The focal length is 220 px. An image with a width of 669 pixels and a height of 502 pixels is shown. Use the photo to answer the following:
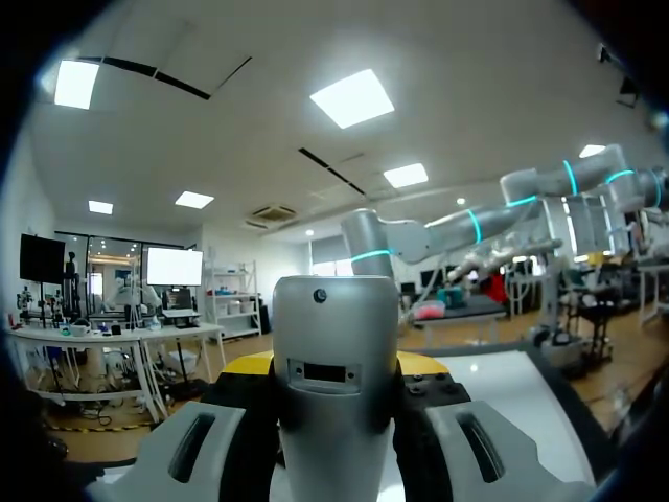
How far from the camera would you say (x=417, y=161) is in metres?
2.816

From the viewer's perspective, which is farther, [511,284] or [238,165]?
[511,284]

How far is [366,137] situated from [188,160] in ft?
7.184

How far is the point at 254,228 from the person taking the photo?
5159mm

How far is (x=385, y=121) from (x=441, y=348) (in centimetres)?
218.9

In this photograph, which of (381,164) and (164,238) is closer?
(381,164)

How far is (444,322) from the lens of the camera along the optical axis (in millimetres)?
1393

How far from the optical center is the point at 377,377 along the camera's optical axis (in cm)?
7.1

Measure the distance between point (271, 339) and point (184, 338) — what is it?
10.430ft

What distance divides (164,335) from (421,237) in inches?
70.22

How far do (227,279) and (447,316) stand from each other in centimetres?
462.3

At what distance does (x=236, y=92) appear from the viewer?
1.341 meters

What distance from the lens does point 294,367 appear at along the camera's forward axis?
7.5cm

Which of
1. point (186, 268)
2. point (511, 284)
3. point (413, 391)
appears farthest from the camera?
point (511, 284)

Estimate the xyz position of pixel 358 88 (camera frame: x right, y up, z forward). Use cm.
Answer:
(15.2, 142.1, 144.4)

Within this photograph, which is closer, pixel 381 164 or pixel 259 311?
pixel 381 164

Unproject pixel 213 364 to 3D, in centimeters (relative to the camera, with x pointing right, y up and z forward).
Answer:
(-180.6, -151.7, 254.4)

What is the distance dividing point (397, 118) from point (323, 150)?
0.978 meters

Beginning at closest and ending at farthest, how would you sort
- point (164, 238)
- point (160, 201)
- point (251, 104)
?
point (251, 104) < point (160, 201) < point (164, 238)

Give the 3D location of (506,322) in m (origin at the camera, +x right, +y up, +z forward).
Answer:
(3.028, -1.162, 3.068)

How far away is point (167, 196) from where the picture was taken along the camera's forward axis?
8.929 feet

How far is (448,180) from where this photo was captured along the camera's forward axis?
3.368 metres

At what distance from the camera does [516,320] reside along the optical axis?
116.26 inches
